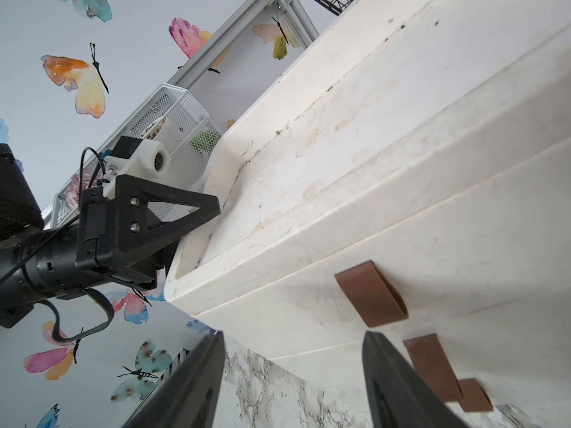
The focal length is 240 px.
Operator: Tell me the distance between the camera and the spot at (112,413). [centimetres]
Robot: 56.3 cm.
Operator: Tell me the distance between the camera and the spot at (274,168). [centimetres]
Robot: 20.5 cm.
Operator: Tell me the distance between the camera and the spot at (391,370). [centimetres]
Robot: 7.7 cm.
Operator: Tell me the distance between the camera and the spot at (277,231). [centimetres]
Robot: 11.6 cm.
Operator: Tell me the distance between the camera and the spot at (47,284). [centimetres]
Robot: 18.2 cm.
